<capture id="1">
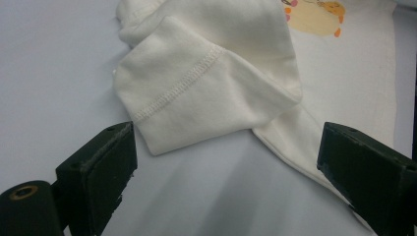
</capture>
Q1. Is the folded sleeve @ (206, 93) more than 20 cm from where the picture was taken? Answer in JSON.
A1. {"answer": false}

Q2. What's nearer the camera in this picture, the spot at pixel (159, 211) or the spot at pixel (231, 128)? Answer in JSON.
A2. {"answer": "spot at pixel (159, 211)"}

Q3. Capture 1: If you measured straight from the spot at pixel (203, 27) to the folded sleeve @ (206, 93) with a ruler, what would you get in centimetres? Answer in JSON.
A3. {"answer_cm": 4.4}

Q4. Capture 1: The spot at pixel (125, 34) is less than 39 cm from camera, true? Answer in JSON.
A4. {"answer": true}

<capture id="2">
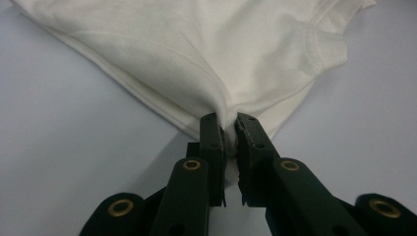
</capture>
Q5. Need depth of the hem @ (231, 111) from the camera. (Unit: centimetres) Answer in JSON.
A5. {"answer_cm": 9.9}

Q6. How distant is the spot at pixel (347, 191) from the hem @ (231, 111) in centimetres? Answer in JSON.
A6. {"answer_cm": 7.8}

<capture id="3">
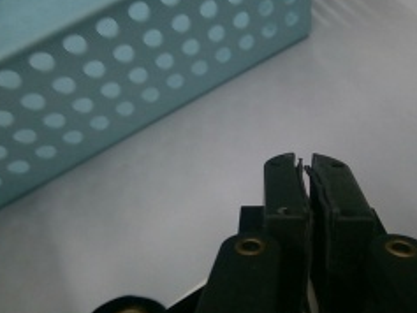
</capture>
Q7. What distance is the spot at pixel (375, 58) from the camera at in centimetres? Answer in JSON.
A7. {"answer_cm": 21.1}

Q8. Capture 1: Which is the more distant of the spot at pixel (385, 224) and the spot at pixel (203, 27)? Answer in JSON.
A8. {"answer": "spot at pixel (203, 27)"}

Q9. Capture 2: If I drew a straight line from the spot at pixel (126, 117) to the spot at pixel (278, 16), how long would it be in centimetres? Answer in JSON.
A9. {"answer_cm": 12.7}

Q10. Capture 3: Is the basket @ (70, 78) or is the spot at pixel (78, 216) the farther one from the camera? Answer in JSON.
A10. {"answer": "spot at pixel (78, 216)"}

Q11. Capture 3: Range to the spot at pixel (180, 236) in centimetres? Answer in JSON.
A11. {"answer_cm": 18.9}

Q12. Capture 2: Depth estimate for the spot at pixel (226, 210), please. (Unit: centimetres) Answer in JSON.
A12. {"answer_cm": 10.0}

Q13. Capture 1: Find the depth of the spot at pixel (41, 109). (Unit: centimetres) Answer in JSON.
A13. {"answer_cm": 14.3}

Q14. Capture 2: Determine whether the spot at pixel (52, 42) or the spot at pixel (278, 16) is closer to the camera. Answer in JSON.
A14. {"answer": "spot at pixel (52, 42)"}

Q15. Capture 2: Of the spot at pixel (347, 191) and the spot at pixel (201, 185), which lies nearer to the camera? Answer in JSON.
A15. {"answer": "spot at pixel (201, 185)"}

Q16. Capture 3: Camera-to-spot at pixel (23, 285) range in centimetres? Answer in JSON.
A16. {"answer_cm": 20.0}

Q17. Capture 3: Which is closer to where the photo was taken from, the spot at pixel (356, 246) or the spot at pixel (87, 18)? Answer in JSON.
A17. {"answer": "spot at pixel (356, 246)"}

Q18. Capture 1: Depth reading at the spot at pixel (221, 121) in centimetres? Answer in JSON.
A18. {"answer_cm": 13.9}

